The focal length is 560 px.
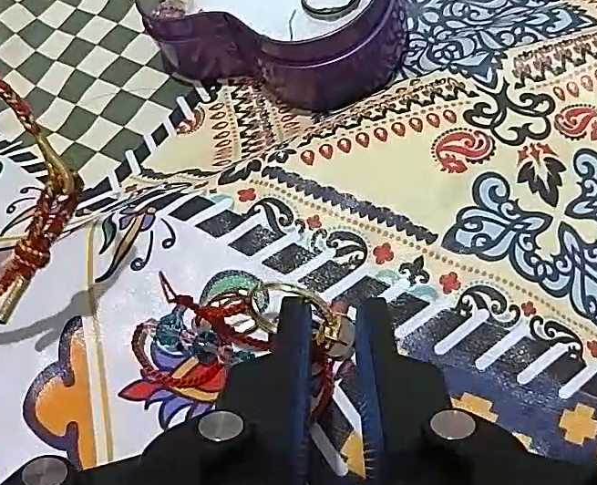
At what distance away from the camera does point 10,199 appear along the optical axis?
18.8 cm

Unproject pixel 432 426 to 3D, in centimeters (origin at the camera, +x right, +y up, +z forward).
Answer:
(2.0, -2.8, 8.1)

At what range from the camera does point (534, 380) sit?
0.114 meters

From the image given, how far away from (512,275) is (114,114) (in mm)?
161

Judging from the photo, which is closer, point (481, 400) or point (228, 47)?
point (481, 400)

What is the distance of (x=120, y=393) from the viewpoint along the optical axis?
5.00 inches

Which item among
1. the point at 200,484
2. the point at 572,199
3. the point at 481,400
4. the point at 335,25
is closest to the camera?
the point at 200,484

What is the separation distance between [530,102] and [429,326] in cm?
7.6

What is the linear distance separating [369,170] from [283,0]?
0.274 feet

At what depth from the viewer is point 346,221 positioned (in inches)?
5.54

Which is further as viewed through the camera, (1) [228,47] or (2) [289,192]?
(1) [228,47]

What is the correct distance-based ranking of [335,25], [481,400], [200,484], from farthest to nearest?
[335,25], [481,400], [200,484]

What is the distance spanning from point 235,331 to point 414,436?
6.1 centimetres

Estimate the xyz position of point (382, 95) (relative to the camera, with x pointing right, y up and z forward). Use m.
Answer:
(0.026, 0.046, 0.170)

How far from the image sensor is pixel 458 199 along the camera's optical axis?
13.9cm

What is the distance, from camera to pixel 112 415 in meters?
0.124

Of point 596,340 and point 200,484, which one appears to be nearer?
point 200,484

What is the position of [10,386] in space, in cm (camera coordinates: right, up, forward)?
(-7.4, -3.9, 12.8)

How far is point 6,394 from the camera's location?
12.7cm

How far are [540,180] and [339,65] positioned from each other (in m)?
0.073

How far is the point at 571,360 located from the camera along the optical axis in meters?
0.116

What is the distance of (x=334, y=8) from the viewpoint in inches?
7.01

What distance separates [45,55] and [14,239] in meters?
0.105
